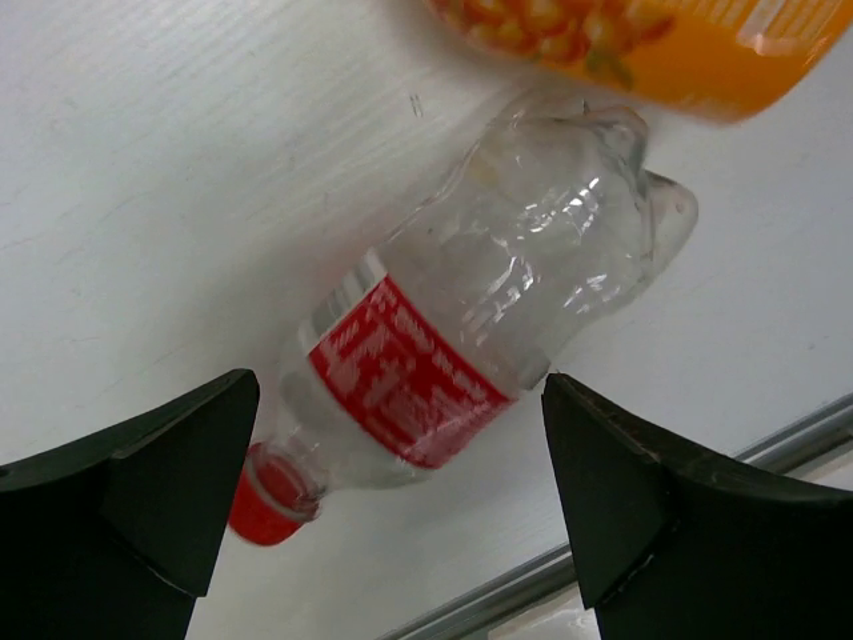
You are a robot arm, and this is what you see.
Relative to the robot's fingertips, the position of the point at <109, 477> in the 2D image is lower.
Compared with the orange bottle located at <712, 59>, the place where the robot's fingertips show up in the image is lower.
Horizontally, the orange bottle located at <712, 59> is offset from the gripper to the right.
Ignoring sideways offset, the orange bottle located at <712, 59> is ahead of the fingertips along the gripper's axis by 1.8 cm.
